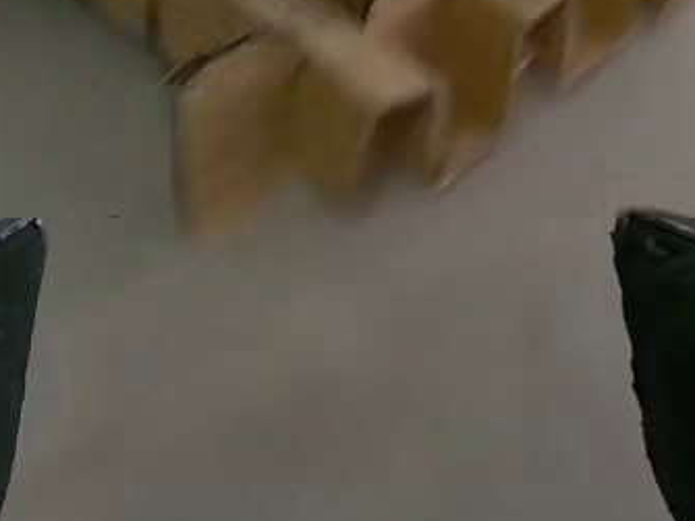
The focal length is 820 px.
Operator: which is deeper pixel (349, 108) or pixel (301, 189)
Robot: Pixel (301, 189).
Operator: For pixel (588, 59) and pixel (498, 3), which is farther from the camera?
Robot: Pixel (588, 59).
Operator: At what distance from the camera does pixel (467, 100) appear?
Robot: 19.0 centimetres.
Operator: What's the straight distance from pixel (349, 108) over to pixel (428, 150)?
Robot: 2.3 centimetres.
Operator: Where along the depth axis is pixel (289, 71), counting from the camera?
Robot: 15.7 centimetres.
Operator: Estimate the camera's range to pixel (428, 150).
Robot: 17.2 centimetres.
